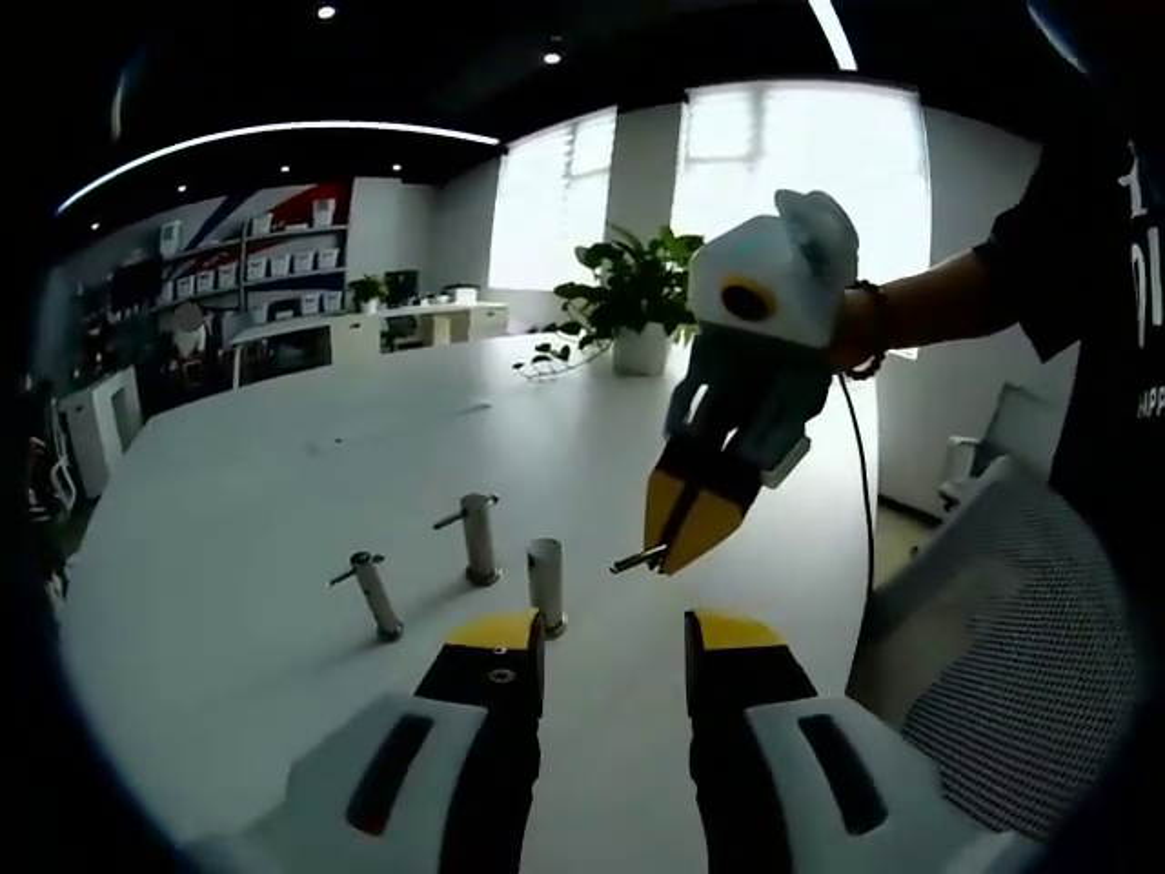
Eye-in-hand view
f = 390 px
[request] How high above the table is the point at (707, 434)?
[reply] Approximately 5.1 in.
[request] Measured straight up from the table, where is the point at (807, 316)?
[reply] Approximately 7.9 in.
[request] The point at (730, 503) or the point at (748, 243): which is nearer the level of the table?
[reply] The point at (730, 503).
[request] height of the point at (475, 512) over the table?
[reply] Approximately 2.4 in.
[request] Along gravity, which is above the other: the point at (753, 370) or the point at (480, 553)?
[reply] The point at (753, 370).
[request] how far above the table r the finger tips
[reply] Approximately 3.9 in.
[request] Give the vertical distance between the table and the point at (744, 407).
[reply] Approximately 5.7 in.
